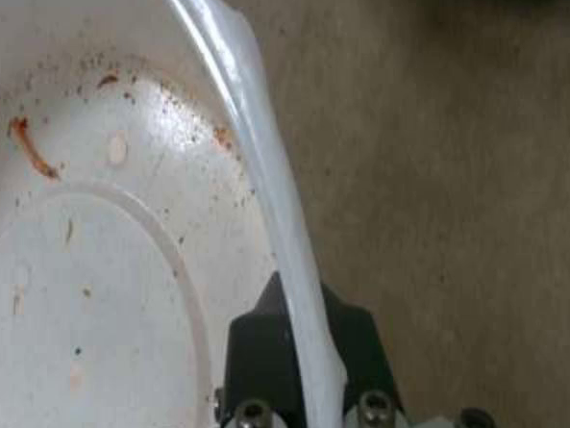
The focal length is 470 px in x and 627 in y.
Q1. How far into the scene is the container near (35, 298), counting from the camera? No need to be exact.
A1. about 20 cm

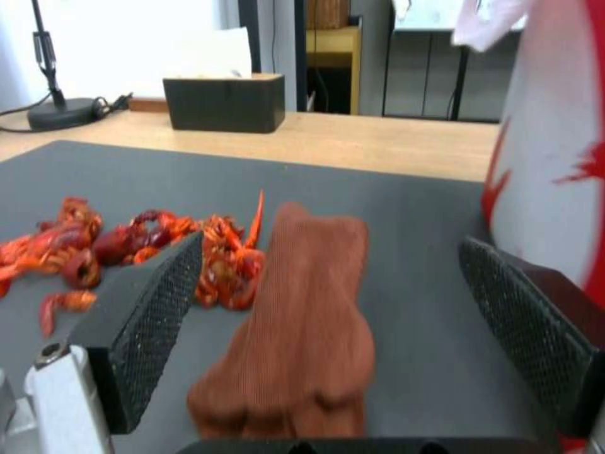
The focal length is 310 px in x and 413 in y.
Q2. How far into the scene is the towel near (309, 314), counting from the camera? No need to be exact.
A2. about 16 cm

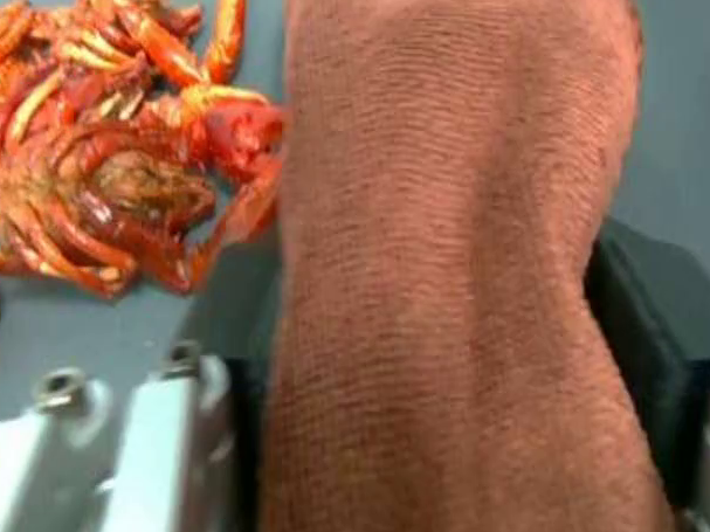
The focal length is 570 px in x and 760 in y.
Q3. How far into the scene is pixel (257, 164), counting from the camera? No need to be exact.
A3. about 16 cm

